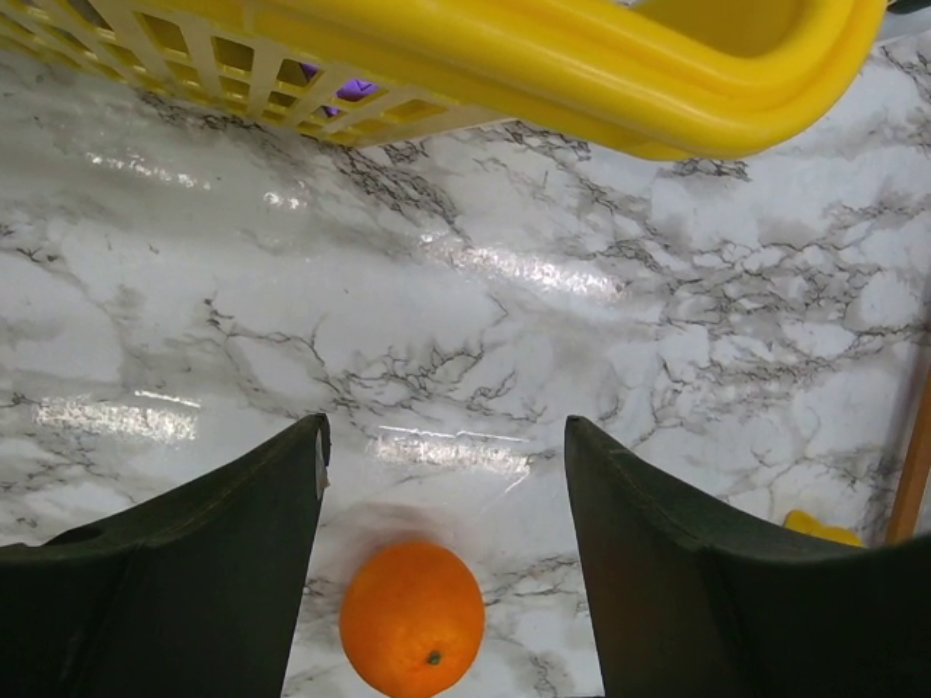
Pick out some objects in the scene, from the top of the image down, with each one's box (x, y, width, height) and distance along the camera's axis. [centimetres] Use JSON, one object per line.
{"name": "yellow plastic basket", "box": [0, 0, 886, 159], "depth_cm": 7.1}
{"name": "purple object", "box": [303, 64, 77, 54], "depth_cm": 16.4}
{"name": "orange fruit", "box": [339, 541, 145, 157], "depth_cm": 27.2}

